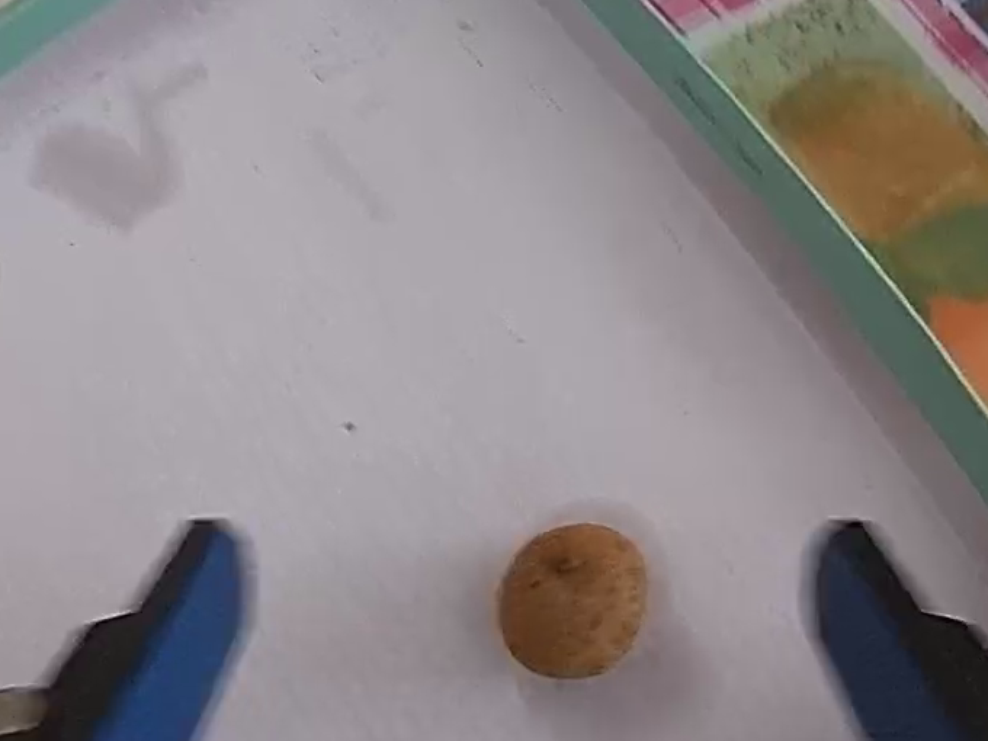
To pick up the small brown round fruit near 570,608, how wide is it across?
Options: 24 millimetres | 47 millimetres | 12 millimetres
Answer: 24 millimetres
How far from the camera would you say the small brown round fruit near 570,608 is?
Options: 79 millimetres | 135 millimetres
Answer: 135 millimetres
